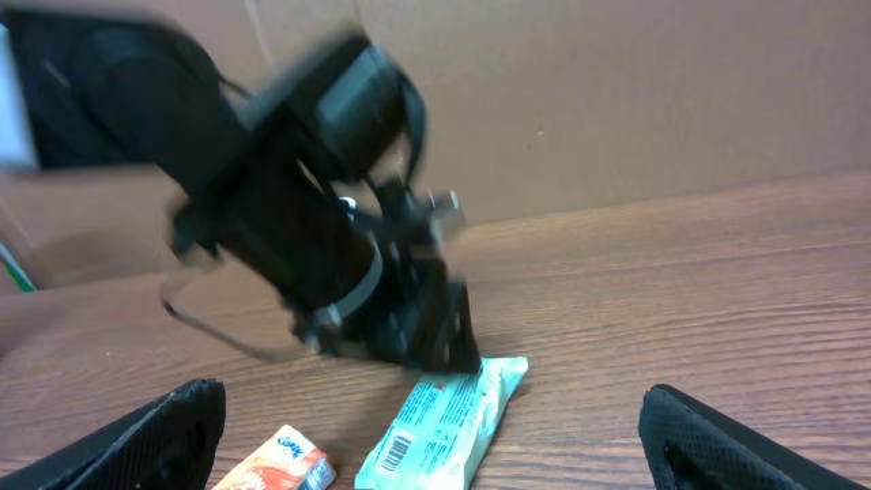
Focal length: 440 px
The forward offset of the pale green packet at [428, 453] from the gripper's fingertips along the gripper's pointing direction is 0.130 m.
